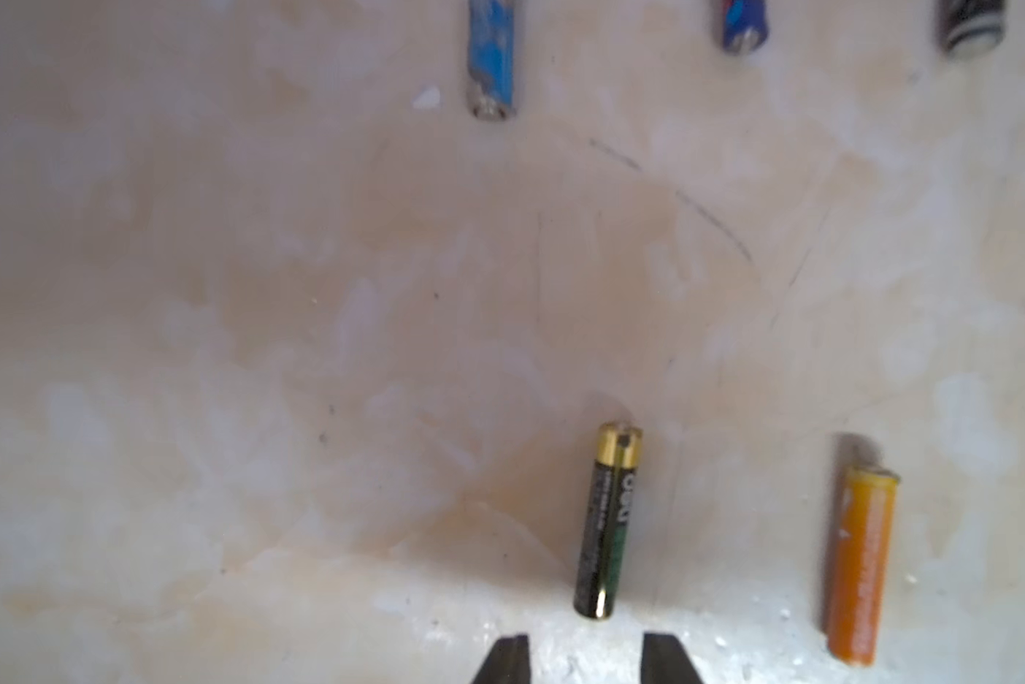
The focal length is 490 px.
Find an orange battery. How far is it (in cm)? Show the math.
Pixel: (868, 484)
Edge pixels: (845, 662), (872, 466)
Size in pixels = √((872 - 845)² + (662 - 466)²) = 198 px
True size ≈ 4.4 cm
Distance = focal length × true size / size in pixels = 490 × 4.4 / 198 = 10.9 cm
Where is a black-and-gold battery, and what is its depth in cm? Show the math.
Pixel: (620, 438)
Edge pixels: (591, 618), (622, 423)
Size in pixels = √((622 - 591)² + (618 - 423)²) = 197 px
True size ≈ 4.6 cm
Distance = focal length × true size / size in pixels = 490 × 4.6 / 197 = 11.4 cm
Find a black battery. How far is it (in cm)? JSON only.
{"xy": [985, 3], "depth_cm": 10.6}
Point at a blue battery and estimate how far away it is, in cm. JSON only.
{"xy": [483, 67], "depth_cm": 11.1}
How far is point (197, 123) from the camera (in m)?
0.13
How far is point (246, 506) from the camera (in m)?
0.13
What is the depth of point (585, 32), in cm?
11.9
